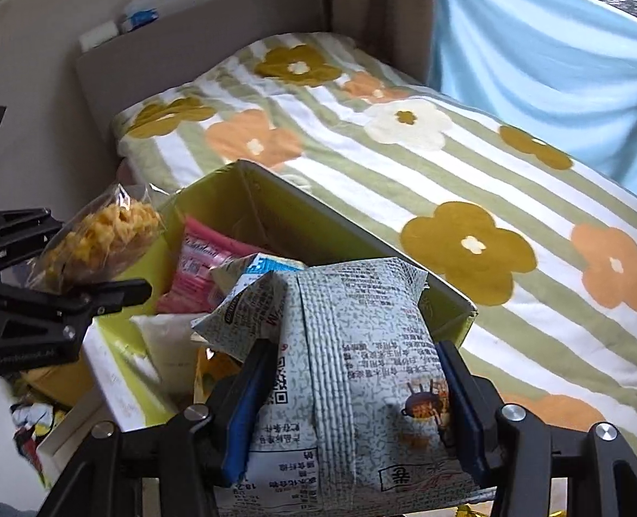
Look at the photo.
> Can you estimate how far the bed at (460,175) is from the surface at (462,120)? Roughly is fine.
About 0.28 meters
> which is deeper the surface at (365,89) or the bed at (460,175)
The surface at (365,89)
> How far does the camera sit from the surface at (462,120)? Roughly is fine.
About 0.94 meters
